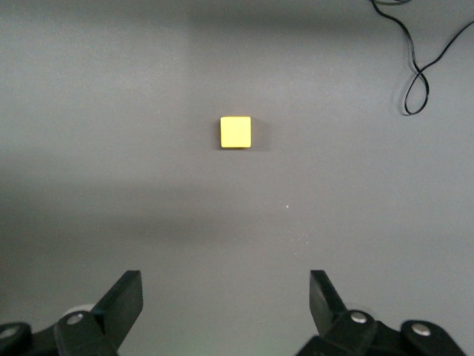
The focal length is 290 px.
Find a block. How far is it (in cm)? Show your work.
Location: (235, 133)
Endpoints: (220, 132), (251, 132)
Apparent span = 251 - 220 = 31 px
Physical span ≈ 5.1 cm
Depth = focal length · physical span / apparent span = 290 · 5.1 / 31 = 47.7 cm
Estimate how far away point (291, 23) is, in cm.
48.1
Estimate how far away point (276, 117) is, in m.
0.515
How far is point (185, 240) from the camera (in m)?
0.569
